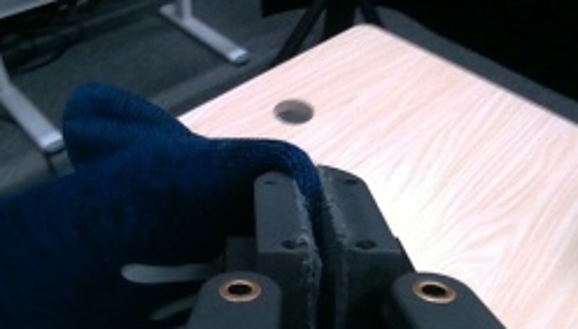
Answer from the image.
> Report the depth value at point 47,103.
169.0 centimeters
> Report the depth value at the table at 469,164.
59.4 centimeters
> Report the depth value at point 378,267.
8.3 centimeters
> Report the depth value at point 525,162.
60.4 centimeters
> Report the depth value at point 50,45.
193.0 centimeters
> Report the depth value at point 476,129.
64.1 centimeters
